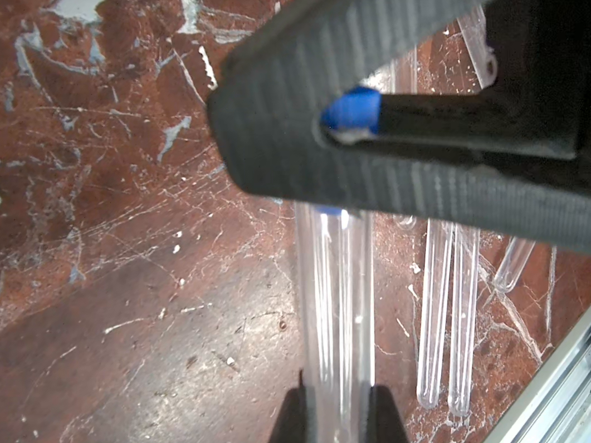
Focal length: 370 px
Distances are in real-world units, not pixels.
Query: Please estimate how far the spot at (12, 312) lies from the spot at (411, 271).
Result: The Euclidean distance from the spot at (12, 312) to the spot at (411, 271) measures 19.2 cm.
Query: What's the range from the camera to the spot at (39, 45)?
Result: The estimated depth of the spot at (39, 45) from the camera is 14.7 cm.
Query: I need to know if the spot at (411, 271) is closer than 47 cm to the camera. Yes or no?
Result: yes
